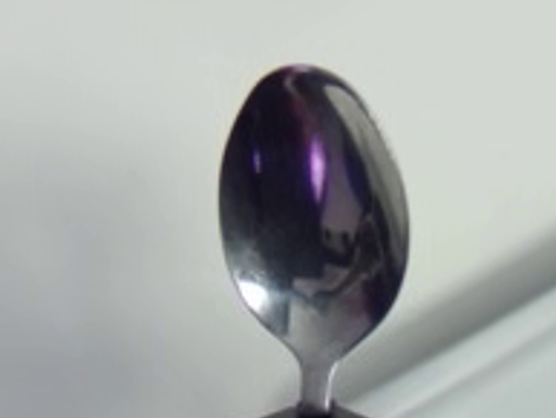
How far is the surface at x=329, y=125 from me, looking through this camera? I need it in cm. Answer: 9.4 centimetres
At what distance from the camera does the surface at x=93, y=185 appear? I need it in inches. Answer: 9.5 inches
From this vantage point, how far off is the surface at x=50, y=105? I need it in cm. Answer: 25.4 centimetres
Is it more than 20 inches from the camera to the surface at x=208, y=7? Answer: no
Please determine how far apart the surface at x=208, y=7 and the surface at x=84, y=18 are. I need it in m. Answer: 0.056 metres
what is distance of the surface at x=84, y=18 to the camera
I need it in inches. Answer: 10.8 inches
